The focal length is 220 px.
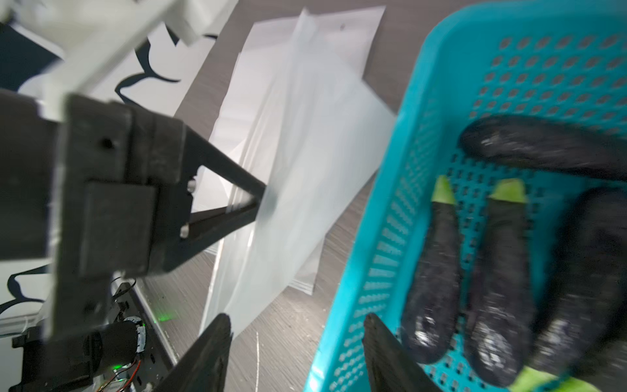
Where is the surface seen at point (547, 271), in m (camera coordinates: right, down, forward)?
(0.210, 0.058, 0.186)

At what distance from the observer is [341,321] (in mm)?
153

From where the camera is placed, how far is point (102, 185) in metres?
0.071

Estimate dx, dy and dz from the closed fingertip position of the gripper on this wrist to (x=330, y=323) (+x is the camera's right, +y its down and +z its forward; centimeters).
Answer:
(2.0, 3.2, 6.0)

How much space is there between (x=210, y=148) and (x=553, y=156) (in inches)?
10.14

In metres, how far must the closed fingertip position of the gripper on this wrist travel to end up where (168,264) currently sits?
0.065

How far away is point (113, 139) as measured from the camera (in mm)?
71

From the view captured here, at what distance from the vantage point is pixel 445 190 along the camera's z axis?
21.8cm

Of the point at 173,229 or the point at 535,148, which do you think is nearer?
the point at 173,229

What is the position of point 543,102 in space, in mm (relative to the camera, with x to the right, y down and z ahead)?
(204, -75, 184)

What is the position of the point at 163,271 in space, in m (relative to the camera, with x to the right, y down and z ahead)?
(-0.062, 0.031, 0.098)

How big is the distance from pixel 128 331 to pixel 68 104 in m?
0.420

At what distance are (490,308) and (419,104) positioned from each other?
0.157 m

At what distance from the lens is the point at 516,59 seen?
0.169 meters

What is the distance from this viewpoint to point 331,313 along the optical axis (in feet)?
0.513

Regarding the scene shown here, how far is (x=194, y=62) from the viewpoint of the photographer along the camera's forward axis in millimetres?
518

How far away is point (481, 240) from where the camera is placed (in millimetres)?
198

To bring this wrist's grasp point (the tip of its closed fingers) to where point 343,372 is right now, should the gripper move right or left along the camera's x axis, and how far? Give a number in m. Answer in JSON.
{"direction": "right", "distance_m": 0.032}

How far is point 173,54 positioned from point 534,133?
24.09 inches

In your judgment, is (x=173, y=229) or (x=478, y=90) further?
(x=478, y=90)

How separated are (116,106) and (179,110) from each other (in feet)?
1.547

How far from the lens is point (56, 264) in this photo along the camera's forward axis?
0.067 m

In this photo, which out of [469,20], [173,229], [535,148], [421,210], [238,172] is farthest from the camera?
[421,210]

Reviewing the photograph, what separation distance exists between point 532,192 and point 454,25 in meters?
0.160

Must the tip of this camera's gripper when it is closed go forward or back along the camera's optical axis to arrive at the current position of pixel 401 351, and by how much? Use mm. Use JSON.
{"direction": "back", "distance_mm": 21}

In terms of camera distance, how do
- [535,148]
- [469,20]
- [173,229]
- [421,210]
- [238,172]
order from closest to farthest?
[173,229]
[238,172]
[469,20]
[535,148]
[421,210]

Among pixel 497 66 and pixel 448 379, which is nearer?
pixel 497 66
